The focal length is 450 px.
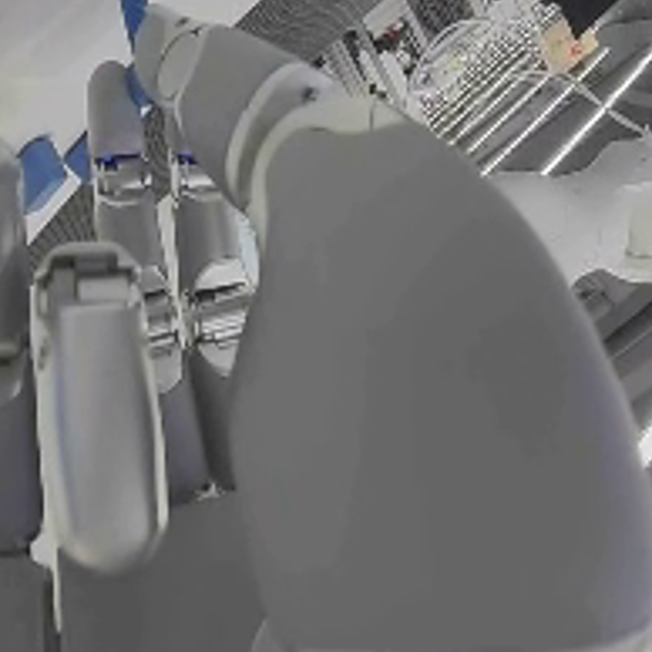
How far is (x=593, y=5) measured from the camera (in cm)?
206.7

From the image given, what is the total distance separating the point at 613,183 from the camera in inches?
14.60

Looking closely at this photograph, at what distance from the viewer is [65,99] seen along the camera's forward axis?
0.136 meters

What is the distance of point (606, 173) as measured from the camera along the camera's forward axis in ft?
1.235

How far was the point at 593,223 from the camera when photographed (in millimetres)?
364

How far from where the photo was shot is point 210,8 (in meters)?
0.166

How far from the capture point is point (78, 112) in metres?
0.154

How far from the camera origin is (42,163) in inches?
5.69
